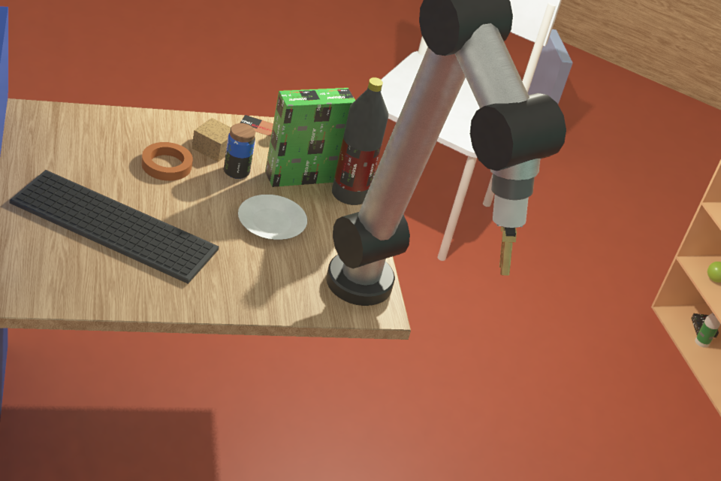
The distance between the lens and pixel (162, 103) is 4.4 m.
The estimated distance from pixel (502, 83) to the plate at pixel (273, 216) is 0.8 m.
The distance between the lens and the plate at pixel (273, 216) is 2.7 m.
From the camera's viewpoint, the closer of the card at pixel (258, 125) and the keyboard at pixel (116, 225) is the keyboard.
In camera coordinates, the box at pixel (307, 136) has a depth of 2.7 m.
